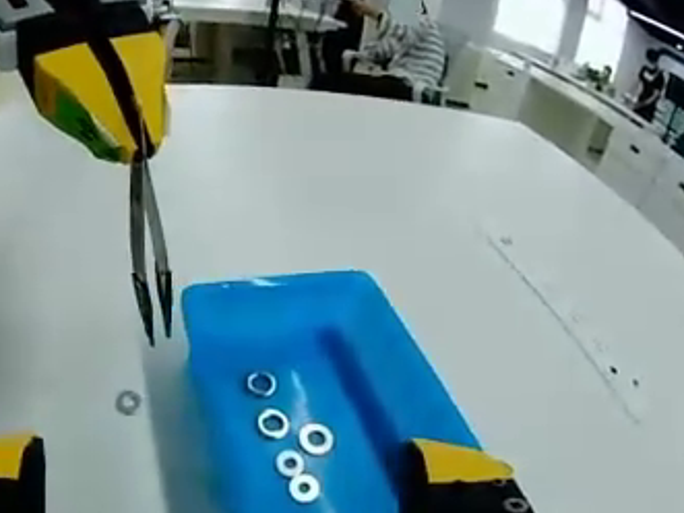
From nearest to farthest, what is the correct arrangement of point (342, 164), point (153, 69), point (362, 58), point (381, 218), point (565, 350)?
point (153, 69) → point (565, 350) → point (381, 218) → point (342, 164) → point (362, 58)

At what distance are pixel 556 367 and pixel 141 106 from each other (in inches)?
14.46

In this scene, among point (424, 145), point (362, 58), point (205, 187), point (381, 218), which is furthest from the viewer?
point (362, 58)

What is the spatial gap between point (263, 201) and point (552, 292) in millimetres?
324

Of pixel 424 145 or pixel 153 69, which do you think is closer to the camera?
pixel 153 69

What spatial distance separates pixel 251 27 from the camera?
256.5 cm

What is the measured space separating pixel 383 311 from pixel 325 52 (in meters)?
2.411

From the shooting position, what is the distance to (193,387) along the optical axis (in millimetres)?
237

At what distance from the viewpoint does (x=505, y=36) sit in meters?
4.438

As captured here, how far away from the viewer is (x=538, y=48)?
471.7 centimetres

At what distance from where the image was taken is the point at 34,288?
0.252 m

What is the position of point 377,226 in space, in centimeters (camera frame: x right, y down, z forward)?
(3.6, -3.0, 44.2)

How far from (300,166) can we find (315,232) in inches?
5.38

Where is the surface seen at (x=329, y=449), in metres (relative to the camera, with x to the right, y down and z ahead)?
(-0.002, 0.108, 0.229)

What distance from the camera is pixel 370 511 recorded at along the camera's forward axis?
0.205 metres

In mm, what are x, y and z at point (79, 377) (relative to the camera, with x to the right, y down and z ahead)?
(-149, 73, 214)

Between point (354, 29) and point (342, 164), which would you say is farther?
point (354, 29)

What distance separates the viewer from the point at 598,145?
11.258 ft

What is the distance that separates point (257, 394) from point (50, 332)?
140 millimetres

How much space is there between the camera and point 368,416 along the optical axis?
0.833 feet

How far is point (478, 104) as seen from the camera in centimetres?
360.8

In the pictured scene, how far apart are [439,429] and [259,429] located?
0.322ft

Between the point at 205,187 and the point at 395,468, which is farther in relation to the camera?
the point at 205,187
